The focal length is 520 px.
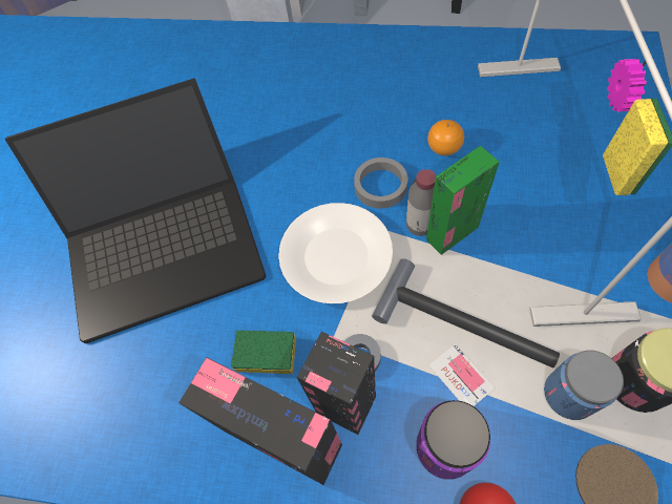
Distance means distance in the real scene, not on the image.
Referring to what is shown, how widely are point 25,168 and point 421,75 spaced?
0.764m

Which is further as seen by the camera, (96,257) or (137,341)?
(96,257)

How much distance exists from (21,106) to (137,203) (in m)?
0.436

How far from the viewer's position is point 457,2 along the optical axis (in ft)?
7.366

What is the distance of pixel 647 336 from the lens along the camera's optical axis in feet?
2.197

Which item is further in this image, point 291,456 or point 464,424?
point 464,424

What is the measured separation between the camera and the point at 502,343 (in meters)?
0.782

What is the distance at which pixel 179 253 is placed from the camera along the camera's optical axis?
906 millimetres

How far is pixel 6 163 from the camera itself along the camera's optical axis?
3.458ft

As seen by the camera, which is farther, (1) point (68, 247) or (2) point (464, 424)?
(1) point (68, 247)

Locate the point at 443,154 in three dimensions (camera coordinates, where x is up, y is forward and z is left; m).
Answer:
(0.179, 0.956, -0.198)

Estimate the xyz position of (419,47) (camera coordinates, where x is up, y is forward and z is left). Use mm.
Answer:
(441, 1119, -180)

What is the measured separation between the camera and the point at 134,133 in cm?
88.4

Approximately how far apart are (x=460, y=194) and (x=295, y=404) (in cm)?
36.8

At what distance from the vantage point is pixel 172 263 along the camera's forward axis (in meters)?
0.900

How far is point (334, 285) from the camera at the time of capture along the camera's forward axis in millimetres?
864

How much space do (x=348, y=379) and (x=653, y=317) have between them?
527 mm
